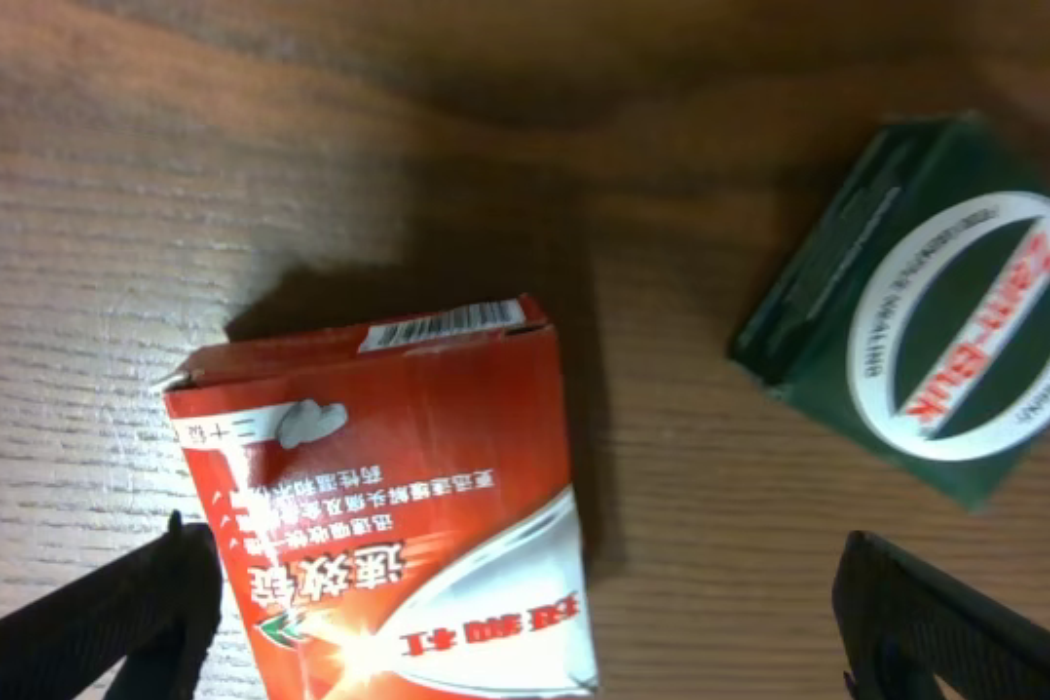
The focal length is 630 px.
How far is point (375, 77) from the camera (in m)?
0.125
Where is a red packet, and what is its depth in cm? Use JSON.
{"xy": [373, 431], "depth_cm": 10.9}
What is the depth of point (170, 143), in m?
0.125
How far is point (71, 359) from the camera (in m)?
0.136
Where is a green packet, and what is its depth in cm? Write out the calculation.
Pixel: (953, 303)
Edge pixels: (837, 430), (1045, 185)
Span in pixels = √((1045 − 837)² + (430 − 185)²) = 321 px
Physical span ≈ 6.1 cm
Depth = focal length × physical span ÷ span in pixels = 630 × 6.1 ÷ 321 = 12.0 cm
